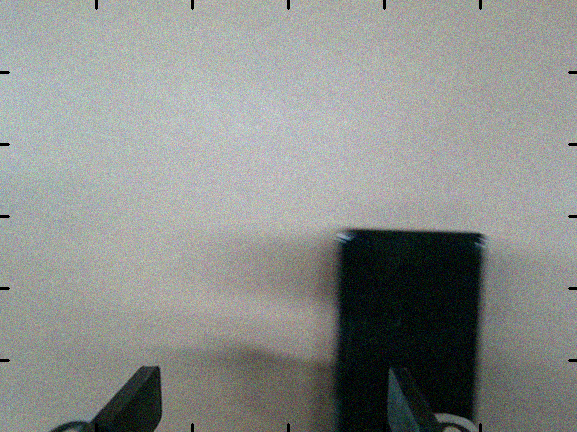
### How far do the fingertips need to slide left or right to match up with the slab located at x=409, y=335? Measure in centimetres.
right 6.0cm

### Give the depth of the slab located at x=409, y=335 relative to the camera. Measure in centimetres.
17.5cm

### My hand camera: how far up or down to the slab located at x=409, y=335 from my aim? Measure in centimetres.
up 1.3cm

